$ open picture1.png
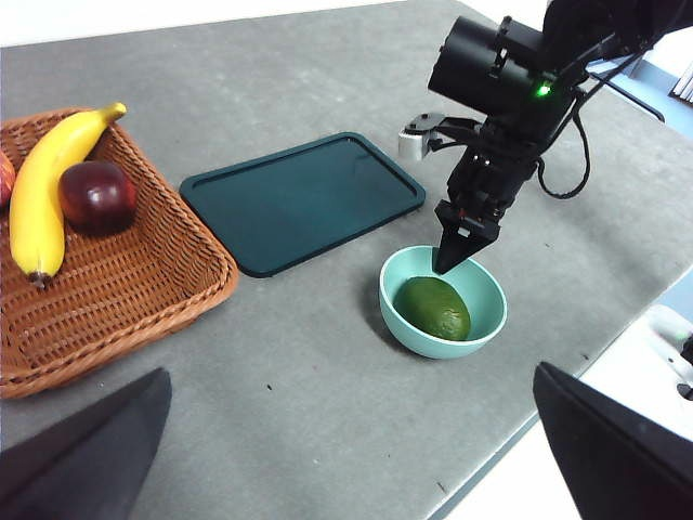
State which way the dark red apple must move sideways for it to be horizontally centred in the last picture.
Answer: Right
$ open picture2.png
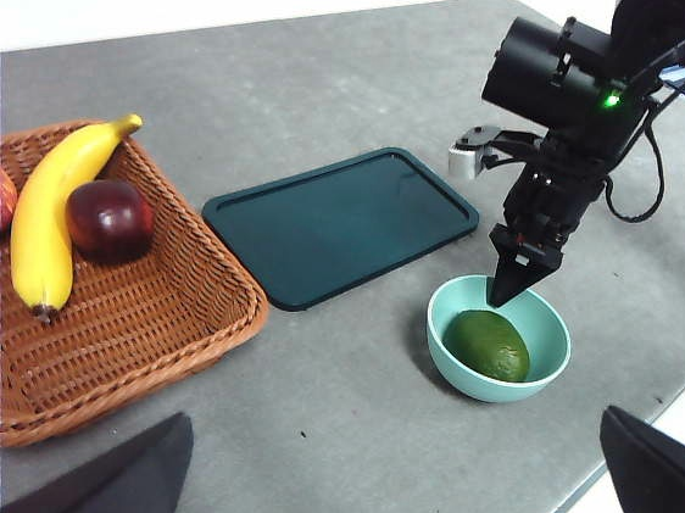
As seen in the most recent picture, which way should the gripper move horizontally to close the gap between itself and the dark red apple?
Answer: Left
